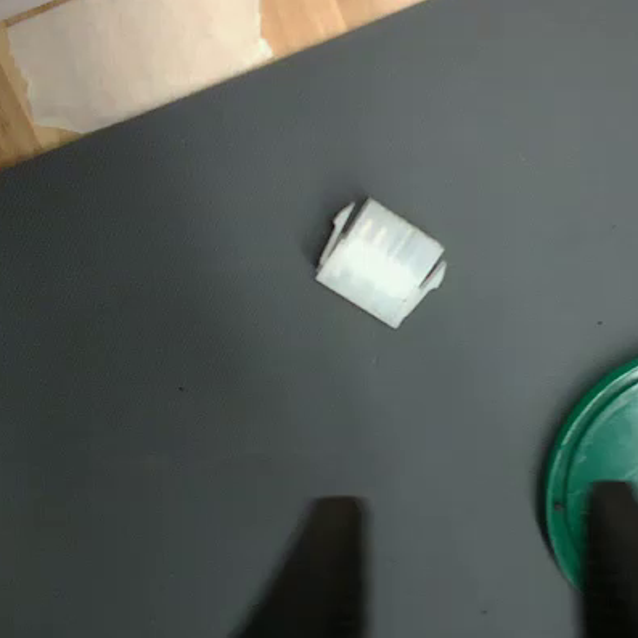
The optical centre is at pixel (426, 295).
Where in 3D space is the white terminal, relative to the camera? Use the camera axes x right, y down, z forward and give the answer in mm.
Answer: (-12, -8, 241)
